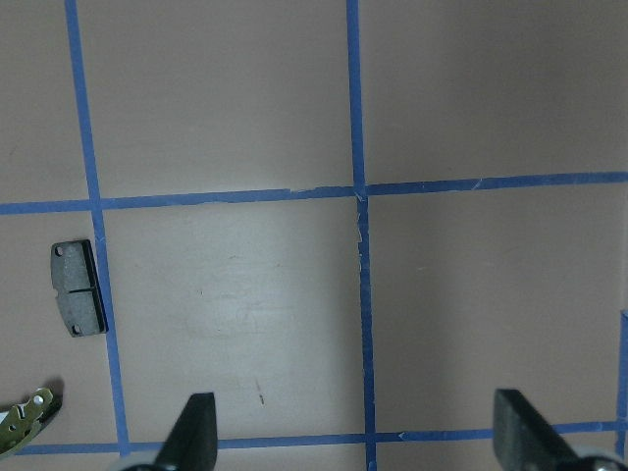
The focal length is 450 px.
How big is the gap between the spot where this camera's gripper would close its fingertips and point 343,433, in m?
0.312

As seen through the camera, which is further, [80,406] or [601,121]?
[80,406]

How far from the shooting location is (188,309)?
1.398 ft

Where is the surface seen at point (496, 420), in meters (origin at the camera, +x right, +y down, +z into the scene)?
(0.057, 0.058, 0.145)

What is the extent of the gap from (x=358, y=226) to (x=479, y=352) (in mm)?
166

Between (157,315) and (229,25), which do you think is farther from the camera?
(157,315)

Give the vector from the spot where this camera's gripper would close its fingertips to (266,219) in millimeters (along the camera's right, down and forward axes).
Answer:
(-58, -74, 253)

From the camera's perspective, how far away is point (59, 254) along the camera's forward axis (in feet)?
1.368

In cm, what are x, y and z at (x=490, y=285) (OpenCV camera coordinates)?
(15.9, 4.4, 41.8)

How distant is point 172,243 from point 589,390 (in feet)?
1.364

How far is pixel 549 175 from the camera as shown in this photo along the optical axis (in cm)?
40.3

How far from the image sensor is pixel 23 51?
39.5cm

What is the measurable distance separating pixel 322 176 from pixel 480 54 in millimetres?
170

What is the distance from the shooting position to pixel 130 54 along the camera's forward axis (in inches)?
15.52

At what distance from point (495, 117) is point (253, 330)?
0.290 m

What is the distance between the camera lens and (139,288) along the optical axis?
1.391ft

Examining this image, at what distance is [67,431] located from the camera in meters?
0.445

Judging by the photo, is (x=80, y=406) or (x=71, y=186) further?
(x=80, y=406)

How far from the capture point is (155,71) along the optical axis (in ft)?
1.299

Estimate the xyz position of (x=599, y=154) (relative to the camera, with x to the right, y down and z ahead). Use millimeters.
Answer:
(249, -73, 400)

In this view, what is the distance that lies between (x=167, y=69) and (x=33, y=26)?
121 mm

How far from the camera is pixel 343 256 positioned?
417 mm

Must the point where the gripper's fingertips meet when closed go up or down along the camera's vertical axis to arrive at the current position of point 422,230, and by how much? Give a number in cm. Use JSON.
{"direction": "up", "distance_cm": 6.4}

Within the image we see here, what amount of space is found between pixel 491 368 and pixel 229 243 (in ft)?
0.893

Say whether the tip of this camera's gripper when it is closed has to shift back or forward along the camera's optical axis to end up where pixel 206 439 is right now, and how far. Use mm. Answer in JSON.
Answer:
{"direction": "back", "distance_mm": 27}
